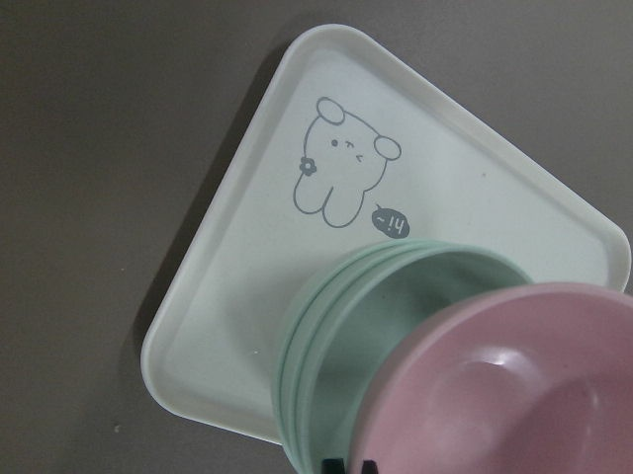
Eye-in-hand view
1. What's the distance to pixel (218,332) from the camera position?
It's roughly 0.245m from the lens.
2. Quick one: pixel (379,271) or pixel (478,194), which is farther out from the camera?
Pixel (478,194) is the more distant one.
3. From the camera's point of view, is pixel (506,88) or pixel (184,146) farther away?
Pixel (506,88) is the farther one.
4. Distance, pixel (478,194) to pixel (137,280)?
Around 0.213m, point to point.
